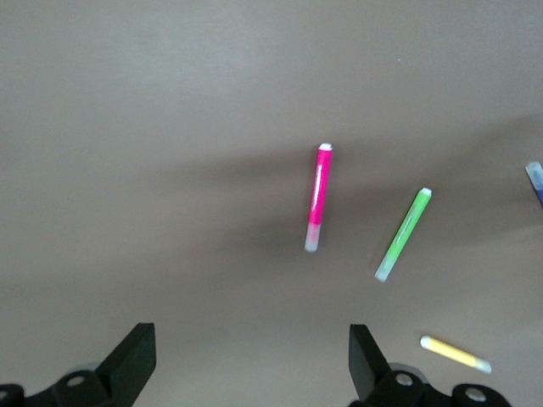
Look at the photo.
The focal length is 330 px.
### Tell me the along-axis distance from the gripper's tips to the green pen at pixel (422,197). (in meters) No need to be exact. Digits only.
0.25

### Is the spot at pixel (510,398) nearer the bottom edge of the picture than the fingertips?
yes

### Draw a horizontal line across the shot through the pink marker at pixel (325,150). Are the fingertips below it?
yes

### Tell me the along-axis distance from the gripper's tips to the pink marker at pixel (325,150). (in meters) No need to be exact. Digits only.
0.22

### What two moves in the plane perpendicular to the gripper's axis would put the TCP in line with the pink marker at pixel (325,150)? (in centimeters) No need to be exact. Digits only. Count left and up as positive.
(-7, 11)

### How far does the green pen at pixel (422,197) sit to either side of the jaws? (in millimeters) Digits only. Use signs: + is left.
-195

